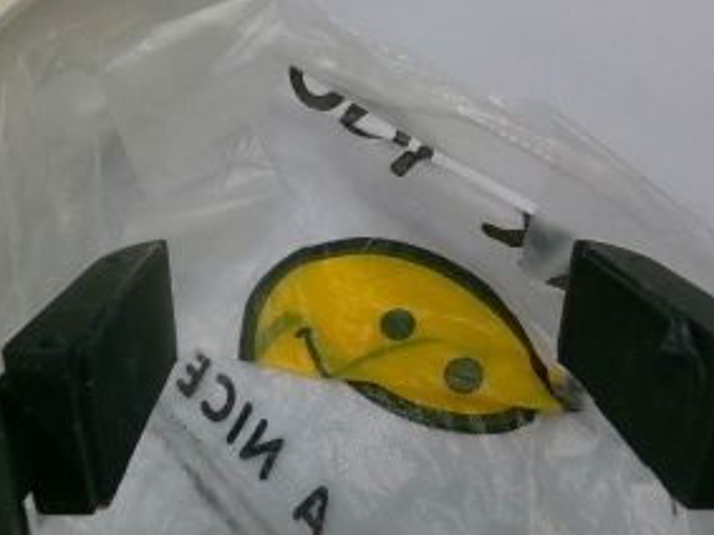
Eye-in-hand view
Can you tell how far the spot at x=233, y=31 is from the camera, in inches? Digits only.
5.3
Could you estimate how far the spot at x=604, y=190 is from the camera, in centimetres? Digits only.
14.1
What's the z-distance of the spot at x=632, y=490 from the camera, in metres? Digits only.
0.163
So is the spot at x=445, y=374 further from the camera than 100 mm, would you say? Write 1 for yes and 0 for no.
1
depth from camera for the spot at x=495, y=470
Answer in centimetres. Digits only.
16.9
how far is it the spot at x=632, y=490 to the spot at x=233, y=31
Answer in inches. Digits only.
6.6
